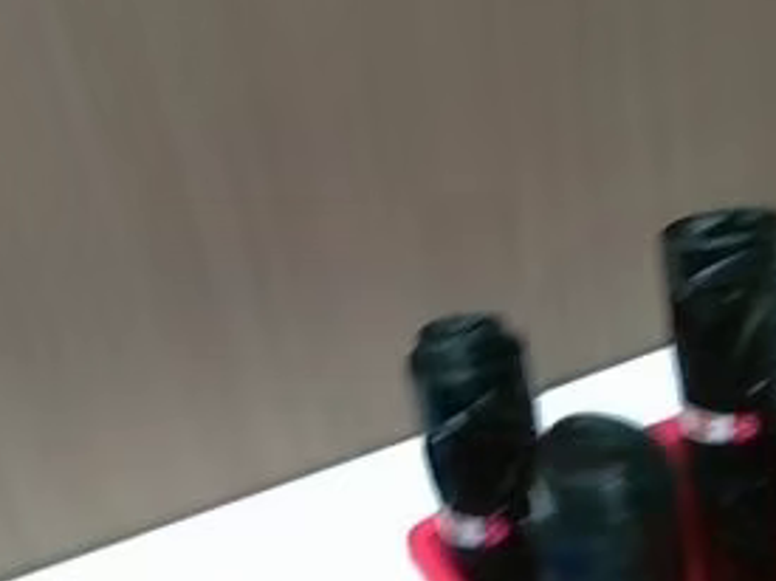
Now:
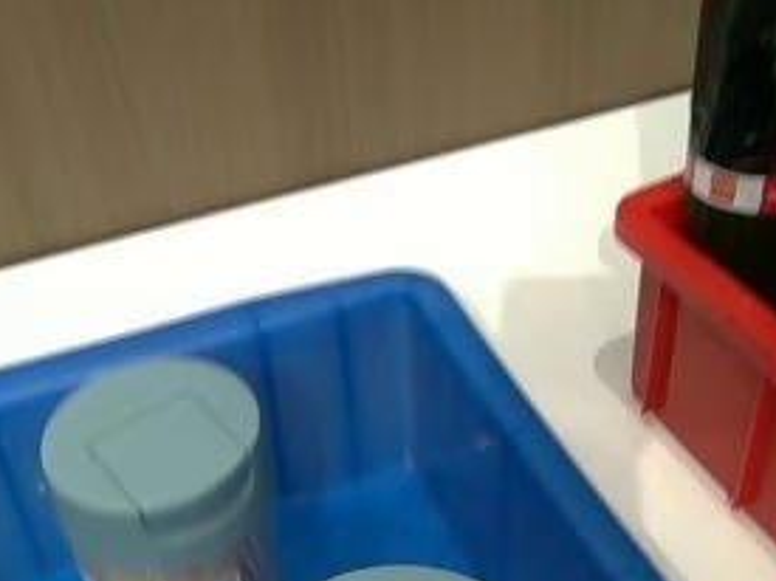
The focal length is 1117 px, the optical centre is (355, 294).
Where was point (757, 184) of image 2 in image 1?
[478, 523]
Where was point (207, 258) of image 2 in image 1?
[155, 567]
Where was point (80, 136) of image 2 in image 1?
[51, 479]
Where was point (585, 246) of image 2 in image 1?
hidden
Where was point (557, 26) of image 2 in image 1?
hidden
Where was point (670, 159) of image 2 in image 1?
hidden
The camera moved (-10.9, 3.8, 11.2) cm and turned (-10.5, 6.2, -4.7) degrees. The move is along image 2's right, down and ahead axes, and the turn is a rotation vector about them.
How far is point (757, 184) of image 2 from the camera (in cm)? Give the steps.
In image 1: (478, 523)
Lens distortion: small
Corrected for the turn = (478, 523) rotated by (10.5, -6.2, 4.7) degrees = (345, 319)
Disparity in x = 345 - 757 = -412 px
Pixels from centre = 345 - 355 = -10 px
Depth = (focal length * move right - pixels from centre * move ahead) / disparity = (1117 * (-10.9) - (-10) * 11.2) / (-412) = (-12175.3 - (-112)) / (-412) = -12063.3 / (-412) = 29.3 cm
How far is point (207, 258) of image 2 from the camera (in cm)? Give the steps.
In image 1: (155, 567)
Lens distortion: small
Corrected for the turn = (155, 567) rotated by (10.5, -6.2, 4.7) degrees = (21, 339)
Disparity in x = 21 - 207 = -186 px
Pixels from centre = 21 - 355 = -334 px
Depth = (focal length * move right - pixels from centre * move ahead) / disparity = (1117 * (-10.9) - (-334) * 11.2) / (-186) = (-12175.3 - (-3740.8)) / (-186) = -8434.5 / (-186) = 45.3 cm
